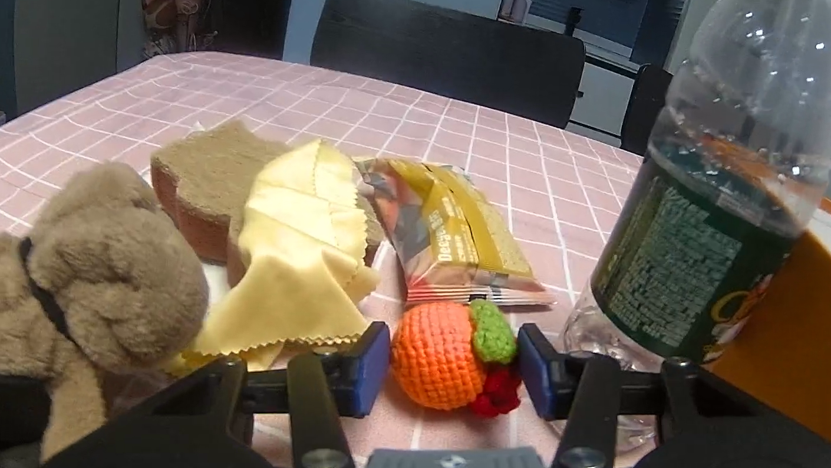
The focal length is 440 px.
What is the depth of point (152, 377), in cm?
13.6
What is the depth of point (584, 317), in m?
0.155
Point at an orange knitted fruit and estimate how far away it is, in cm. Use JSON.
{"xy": [434, 364], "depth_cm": 14.2}
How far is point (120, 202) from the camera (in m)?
0.089
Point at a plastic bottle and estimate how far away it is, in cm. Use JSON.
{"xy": [751, 127], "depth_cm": 9.9}
